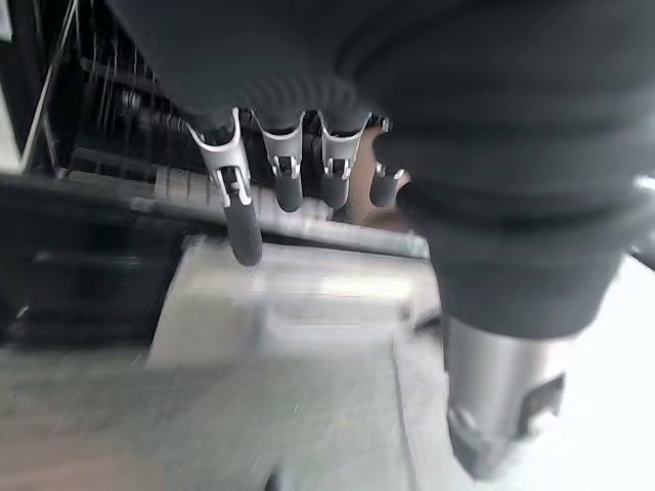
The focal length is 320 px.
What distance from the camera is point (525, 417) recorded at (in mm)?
74

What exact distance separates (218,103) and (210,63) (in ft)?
0.043

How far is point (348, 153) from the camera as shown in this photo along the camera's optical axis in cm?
16.0

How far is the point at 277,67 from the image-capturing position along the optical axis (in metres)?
0.062

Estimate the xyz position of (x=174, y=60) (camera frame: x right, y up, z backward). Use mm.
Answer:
(-33, 42, -66)

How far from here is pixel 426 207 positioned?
0.066m

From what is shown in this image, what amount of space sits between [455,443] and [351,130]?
121mm

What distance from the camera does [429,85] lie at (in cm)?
5.2

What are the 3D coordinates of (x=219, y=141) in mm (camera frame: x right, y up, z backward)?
(-36, 39, -102)

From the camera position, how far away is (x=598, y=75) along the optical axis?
0.041m

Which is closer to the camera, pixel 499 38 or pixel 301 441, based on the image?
pixel 499 38

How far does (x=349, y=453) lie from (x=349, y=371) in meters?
0.185

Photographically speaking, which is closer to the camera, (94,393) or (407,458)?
(94,393)

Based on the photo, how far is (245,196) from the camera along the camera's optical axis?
4.97 inches

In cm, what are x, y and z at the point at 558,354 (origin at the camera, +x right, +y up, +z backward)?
(4.7, -1.9, -6.7)

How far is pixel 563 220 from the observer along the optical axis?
5.3 centimetres

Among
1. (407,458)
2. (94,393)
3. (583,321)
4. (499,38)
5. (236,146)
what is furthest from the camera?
(407,458)

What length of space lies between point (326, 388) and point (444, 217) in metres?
0.796

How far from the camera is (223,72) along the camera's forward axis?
0.067m

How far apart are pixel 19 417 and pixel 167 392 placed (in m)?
0.210

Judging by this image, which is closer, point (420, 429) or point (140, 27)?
point (140, 27)

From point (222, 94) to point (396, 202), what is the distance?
0.047 meters

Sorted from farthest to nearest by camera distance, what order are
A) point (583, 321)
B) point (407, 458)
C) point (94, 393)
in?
point (407, 458) → point (94, 393) → point (583, 321)
